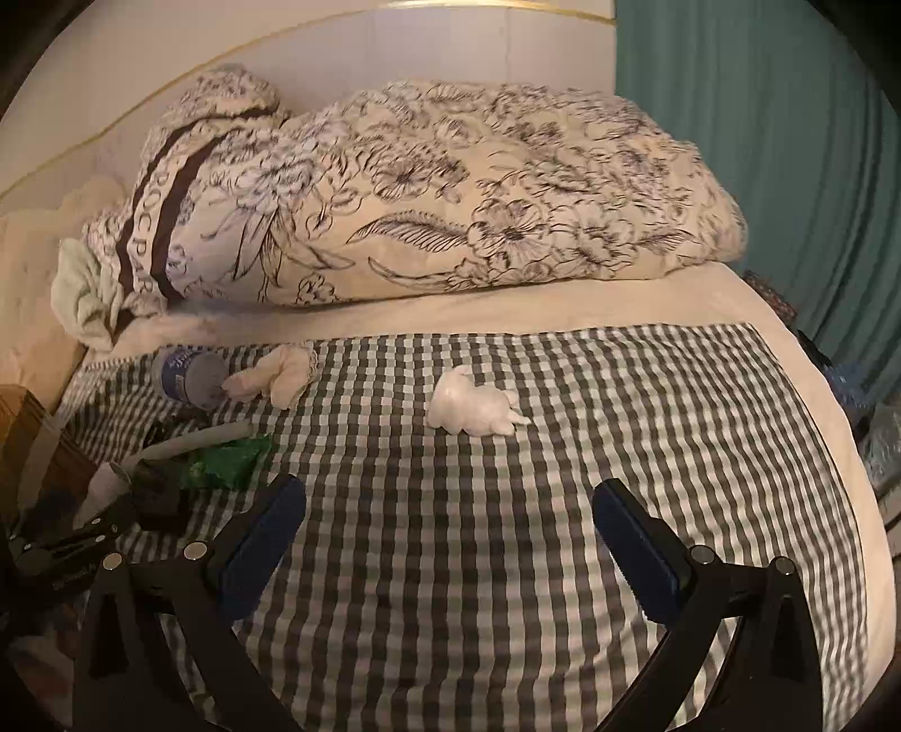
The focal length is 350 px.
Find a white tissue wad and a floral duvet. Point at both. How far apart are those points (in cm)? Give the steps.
White tissue wad: at (473, 410), depth ≈ 25.9 cm
Floral duvet: at (451, 191), depth ≈ 36.4 cm
Offset in the image plane ≈ 24.2 cm
Depth offset = 36.4 - 25.9 = 10.5 cm
Total distance = √(offset in the image plane² + depth offset²) = √(24.2² + 10.5²) = 26.4 cm
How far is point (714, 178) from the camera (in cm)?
44.6
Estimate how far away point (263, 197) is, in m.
0.332
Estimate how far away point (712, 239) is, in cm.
40.8
